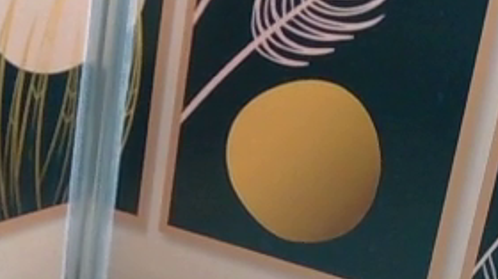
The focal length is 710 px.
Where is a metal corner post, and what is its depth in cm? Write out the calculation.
Location: (118, 29)
Edges: (90, 21), (135, 26)
Span in pixels = sqrt((135 - 90)^2 + (26 - 21)^2) = 45 px
Actual span: about 5.2 cm
Depth = focal length * actual span / span in pixels = 710 * 5.2 / 45 = 82.0 cm
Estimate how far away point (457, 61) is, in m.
0.681
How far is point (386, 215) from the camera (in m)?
0.735
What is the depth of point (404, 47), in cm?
70.2
